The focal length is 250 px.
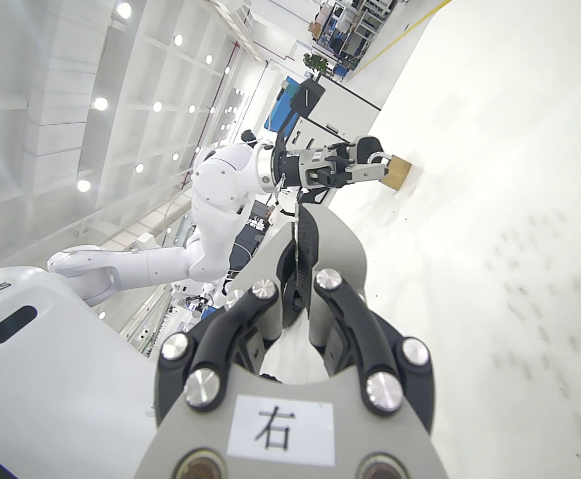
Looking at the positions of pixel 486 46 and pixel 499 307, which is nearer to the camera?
pixel 499 307

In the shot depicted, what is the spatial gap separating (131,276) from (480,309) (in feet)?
2.097

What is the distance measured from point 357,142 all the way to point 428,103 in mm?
154

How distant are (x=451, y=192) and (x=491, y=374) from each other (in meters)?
0.176

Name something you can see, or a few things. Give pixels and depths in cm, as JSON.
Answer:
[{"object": "lock", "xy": [397, 172], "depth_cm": 35.9}, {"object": "table", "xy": [492, 142], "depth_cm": 23.0}]

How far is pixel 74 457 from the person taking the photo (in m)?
0.295

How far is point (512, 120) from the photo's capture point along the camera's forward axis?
0.215m

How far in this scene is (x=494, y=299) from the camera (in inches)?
6.90

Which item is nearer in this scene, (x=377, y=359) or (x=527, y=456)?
(x=377, y=359)

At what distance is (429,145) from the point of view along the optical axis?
333mm

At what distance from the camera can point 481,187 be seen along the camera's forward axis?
0.734 feet

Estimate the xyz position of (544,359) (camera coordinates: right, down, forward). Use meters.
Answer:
(0.142, 0.068, 0.133)

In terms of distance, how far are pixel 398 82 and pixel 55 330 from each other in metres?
0.819

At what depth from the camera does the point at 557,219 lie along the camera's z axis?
0.153m

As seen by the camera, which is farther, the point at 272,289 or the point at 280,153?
the point at 280,153

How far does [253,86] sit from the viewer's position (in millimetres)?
5733

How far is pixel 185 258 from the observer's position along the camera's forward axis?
22.70 inches

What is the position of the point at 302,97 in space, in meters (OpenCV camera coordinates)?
(0.018, -0.184, 0.306)
